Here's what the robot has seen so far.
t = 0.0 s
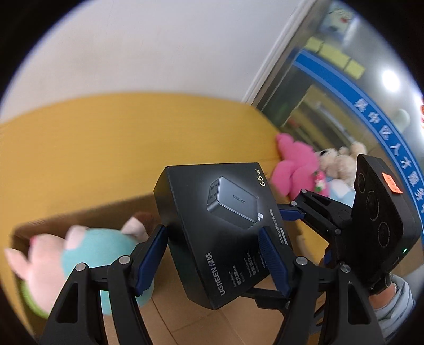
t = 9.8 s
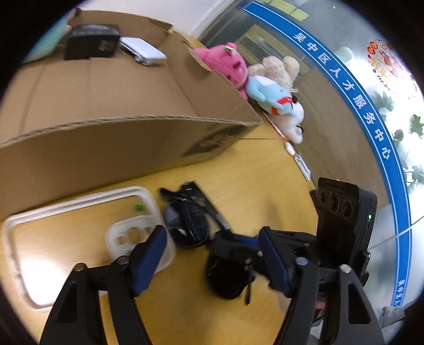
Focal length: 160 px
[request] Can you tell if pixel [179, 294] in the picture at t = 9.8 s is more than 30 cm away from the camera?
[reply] No
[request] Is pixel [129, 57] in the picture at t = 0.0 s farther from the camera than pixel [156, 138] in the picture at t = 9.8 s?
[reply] Yes
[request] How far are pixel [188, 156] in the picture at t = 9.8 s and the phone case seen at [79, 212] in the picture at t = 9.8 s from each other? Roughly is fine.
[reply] ~12 cm
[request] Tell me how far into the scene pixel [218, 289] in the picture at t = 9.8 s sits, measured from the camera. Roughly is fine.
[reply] ~13 cm
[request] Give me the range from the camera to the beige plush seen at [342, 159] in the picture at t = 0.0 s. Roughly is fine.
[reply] ~40 cm
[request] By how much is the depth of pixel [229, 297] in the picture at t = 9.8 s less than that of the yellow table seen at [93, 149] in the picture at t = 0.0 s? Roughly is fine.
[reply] 14 cm
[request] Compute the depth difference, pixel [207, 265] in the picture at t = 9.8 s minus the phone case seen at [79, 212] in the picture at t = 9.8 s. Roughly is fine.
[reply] ~5 cm
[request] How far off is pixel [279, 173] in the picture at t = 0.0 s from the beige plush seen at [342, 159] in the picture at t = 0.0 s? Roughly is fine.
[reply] ~24 cm
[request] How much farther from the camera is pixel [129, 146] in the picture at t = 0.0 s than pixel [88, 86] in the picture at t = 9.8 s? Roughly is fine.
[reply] 18 cm
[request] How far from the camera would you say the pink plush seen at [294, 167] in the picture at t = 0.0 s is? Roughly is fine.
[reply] ~41 cm
